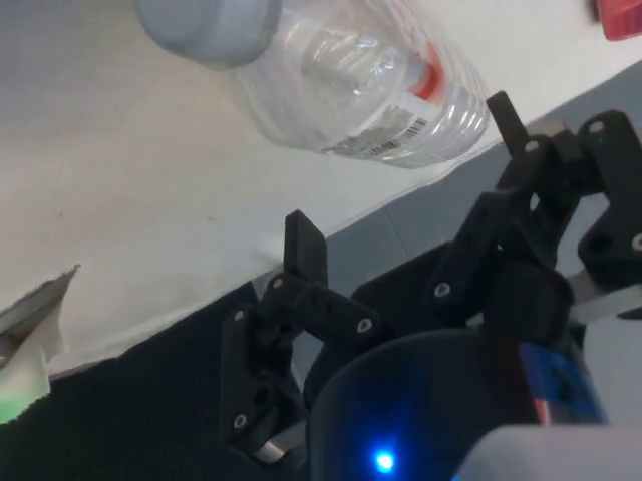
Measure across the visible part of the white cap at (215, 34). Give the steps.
Actual span ≈ 3.3 cm
Endpoints: (148, 34), (273, 34)
Span in the image = 273 - 148 = 125 px
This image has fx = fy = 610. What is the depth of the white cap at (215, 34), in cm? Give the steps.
Distance from the camera = focal length * actual span / span in the image = 610 * 3.3 / 125 = 16.1 cm
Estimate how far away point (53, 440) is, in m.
0.98
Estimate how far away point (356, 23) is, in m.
0.19
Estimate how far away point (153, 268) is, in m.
0.56
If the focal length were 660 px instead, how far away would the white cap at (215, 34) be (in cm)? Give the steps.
Distance from the camera = focal length * actual span / span in the image = 660 * 3.3 / 125 = 17.4 cm
